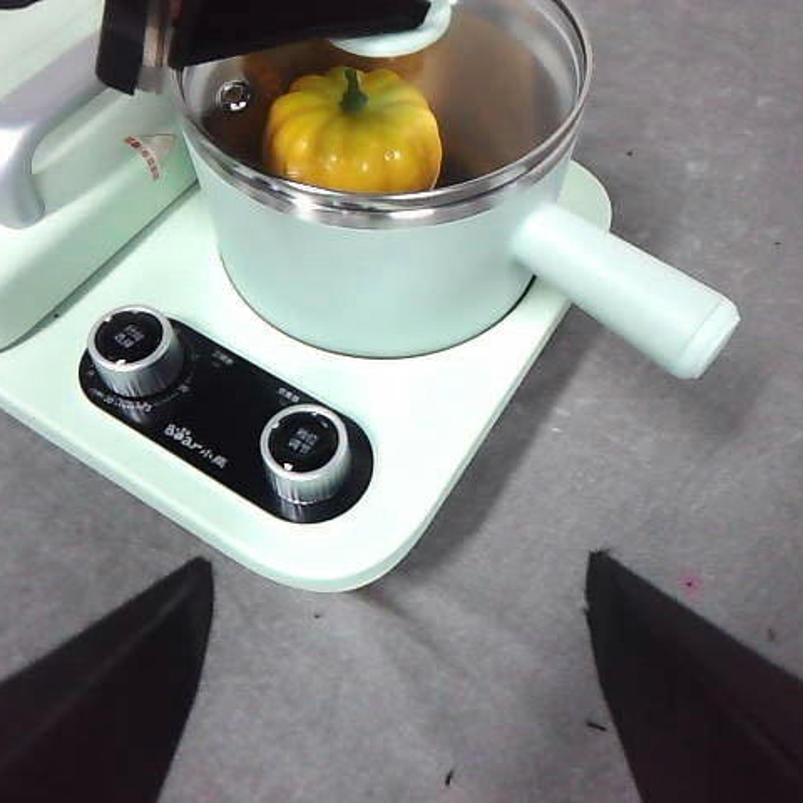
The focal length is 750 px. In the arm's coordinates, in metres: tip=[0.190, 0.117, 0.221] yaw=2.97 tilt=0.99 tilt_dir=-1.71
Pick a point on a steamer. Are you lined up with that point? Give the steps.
Steamer: pixel (400, 251)
Where the gripper would land if lowered straight down: (412, 783)
Offset right in the picture ≈ -0.003 m
Offset up in the picture ≈ 0.150 m
Picture right, in the arm's axes = (cos(yaw), sin(yaw)) = (cos(2.97), sin(2.97)) = (-0.985, 0.171)
Picture up, in the arm's axes = (-sin(yaw), cos(yaw)) = (-0.171, -0.985)
Move = offset right * picture right + offset up * picture up = -0.003 * (-0.985, 0.171) + 0.150 * (-0.171, -0.985) = (-0.023, -0.148) m
New position = tip + move = (0.190, 0.117) + (-0.023, -0.148) = (0.167, -0.031) m
Length of the move = sqrt((-0.023)^2 + (-0.148)^2) = 0.150 m
Lined up (within 0.02 m)? 0.150 >= 0.02, so no
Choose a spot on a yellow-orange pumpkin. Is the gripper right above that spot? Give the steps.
Yellow-orange pumpkin: pixel (352, 138)
Where the gripper would land if lowered straight down: (412, 783)
Offset right in the picture ≈ -0.024 m
Offset up in the picture ≈ 0.230 m
Picture right, in the arm's axes = (cos(yaw), sin(yaw)) = (cos(2.97), sin(2.97)) = (-0.985, 0.171)
Picture up, in the arm's axes = (-sin(yaw), cos(yaw)) = (-0.171, -0.985)
Move = offset right * picture right + offset up * picture up = -0.024 * (-0.985, 0.171) + 0.230 * (-0.171, -0.985) = (-0.016, -0.231) m
New position = tip + move = (0.190, 0.117) + (-0.016, -0.231) = (0.174, -0.114) m
Length of the move = sqrt((-0.016)^2 + (-0.231)^2) = 0.232 m
Lined up (within 0.02 m)? 0.232 >= 0.02, so no
